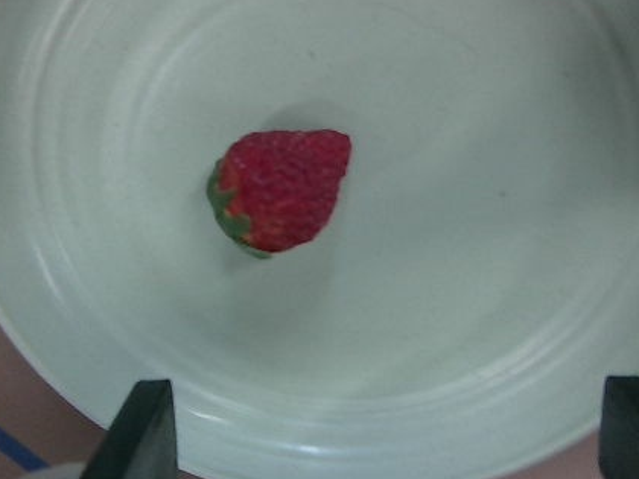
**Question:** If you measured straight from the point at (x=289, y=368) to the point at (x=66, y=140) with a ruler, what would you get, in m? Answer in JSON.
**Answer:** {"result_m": 0.098}

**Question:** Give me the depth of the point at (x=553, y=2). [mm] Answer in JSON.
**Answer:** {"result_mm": 163}

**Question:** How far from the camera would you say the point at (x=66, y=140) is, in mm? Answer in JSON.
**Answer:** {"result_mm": 189}

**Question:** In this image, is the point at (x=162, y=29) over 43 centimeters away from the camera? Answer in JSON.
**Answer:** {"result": false}

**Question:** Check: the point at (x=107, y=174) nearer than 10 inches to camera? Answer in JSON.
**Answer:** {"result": true}

